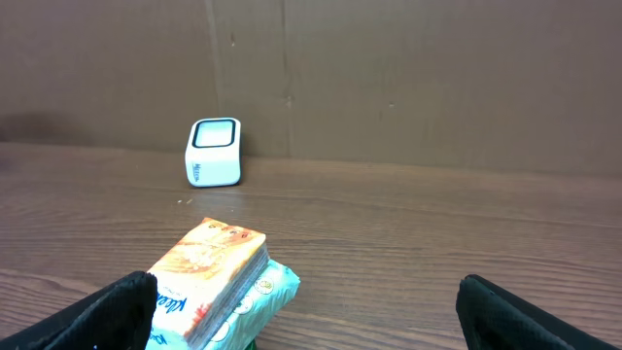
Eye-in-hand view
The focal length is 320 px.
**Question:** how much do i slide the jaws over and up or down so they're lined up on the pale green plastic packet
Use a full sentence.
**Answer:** Pointing the fingers straight at the pale green plastic packet calls for a shift of 2.4 cm left and 7.8 cm down.

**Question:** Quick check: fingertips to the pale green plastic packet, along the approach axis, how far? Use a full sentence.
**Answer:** Measured along the approach axis, the fingertips are short of the pale green plastic packet by 7.6 cm.

